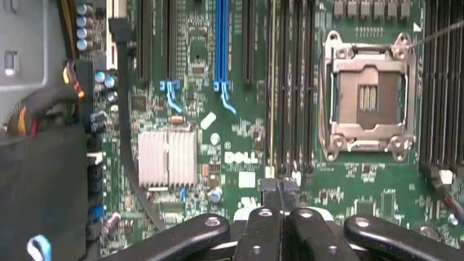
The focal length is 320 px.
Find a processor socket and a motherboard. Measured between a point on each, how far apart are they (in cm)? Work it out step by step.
Processor socket: pixel (367, 91), depth: about 25.5 cm
Motherboard: pixel (281, 64), depth: about 25.3 cm
Offset across the image: about 7.2 cm
Depth offset = 25.5 - 25.3 = 0.2 cm
Straight-line distance = sqrt(offset across the image^2 + depth offset^2) = sqrt(7.2^2 + 0.2^2) = 7.2 cm
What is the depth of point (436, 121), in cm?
25.4
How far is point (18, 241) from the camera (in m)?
0.168
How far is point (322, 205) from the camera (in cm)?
26.2
